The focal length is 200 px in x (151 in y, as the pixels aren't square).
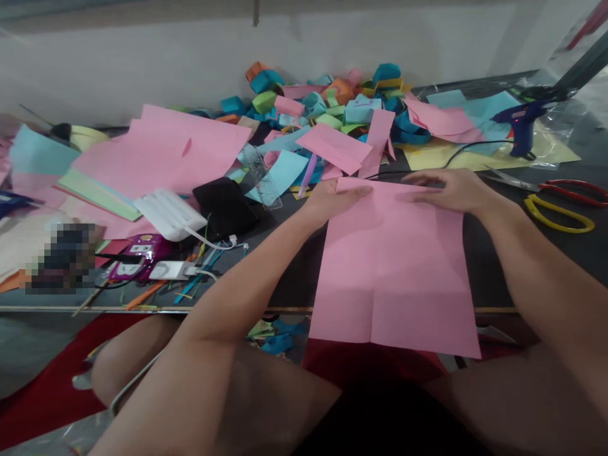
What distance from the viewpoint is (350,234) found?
0.961 ft

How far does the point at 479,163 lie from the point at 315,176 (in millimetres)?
317

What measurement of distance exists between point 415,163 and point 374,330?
38.8 cm

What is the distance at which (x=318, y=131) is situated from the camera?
0.389 metres

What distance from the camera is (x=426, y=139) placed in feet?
1.214

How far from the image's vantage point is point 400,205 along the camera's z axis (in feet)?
0.940

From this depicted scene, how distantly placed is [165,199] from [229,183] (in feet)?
0.377

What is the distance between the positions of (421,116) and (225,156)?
426mm

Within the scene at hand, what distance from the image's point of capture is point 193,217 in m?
0.377

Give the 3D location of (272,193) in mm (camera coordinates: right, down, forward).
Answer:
(-57, -90, 408)

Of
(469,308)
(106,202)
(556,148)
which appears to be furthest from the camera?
(106,202)

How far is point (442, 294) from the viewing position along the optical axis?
0.246 metres

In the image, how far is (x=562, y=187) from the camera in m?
0.272

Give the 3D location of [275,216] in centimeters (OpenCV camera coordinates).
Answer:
(-5.1, -3.0, 39.0)

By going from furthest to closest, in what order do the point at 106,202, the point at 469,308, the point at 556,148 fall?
the point at 106,202
the point at 556,148
the point at 469,308

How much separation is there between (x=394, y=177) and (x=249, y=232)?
0.984ft

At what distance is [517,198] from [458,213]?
115 mm

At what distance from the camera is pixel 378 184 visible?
0.286 metres

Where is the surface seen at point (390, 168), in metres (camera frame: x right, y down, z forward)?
(0.172, -0.158, 0.378)

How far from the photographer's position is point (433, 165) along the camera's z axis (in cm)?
35.6

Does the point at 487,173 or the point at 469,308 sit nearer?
the point at 469,308

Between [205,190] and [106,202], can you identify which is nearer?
[205,190]

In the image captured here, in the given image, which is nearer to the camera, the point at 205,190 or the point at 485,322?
the point at 205,190
